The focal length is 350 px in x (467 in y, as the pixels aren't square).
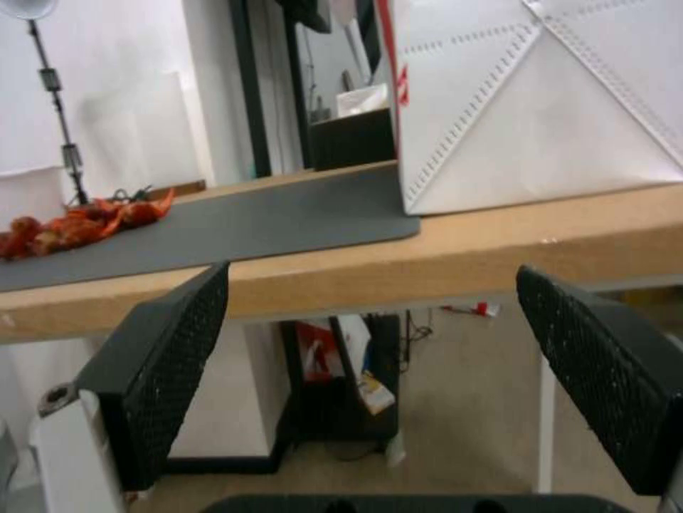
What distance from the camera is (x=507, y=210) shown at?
0.875 feet

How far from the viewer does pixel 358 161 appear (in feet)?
2.410

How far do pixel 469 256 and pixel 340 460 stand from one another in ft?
3.487

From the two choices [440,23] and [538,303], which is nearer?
[538,303]

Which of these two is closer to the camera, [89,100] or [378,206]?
[378,206]

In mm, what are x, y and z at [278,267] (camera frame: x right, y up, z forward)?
(-46, -4, 249)

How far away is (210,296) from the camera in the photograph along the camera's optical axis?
105mm

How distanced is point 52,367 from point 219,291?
5.188 feet

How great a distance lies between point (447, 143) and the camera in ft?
0.871

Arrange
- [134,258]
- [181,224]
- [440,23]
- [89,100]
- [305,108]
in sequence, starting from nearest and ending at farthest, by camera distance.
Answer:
[440,23] < [134,258] < [181,224] < [89,100] < [305,108]

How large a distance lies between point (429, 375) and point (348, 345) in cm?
43.6

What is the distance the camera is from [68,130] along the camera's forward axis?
2.840 feet

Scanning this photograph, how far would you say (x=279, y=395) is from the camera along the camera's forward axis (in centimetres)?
124.3

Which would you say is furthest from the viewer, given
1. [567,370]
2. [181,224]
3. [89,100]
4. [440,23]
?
[89,100]

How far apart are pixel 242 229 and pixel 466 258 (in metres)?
0.240

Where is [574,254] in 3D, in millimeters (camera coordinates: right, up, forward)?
(137, 3, 202)

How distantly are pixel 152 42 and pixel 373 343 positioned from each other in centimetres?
112.5

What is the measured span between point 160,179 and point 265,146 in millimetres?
299

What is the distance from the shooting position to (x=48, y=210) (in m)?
0.540

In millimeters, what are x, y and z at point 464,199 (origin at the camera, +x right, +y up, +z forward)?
(97, 36, 275)

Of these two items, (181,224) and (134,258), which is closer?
(134,258)

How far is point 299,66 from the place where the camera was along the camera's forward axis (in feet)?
4.693

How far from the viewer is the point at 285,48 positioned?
1.380 meters
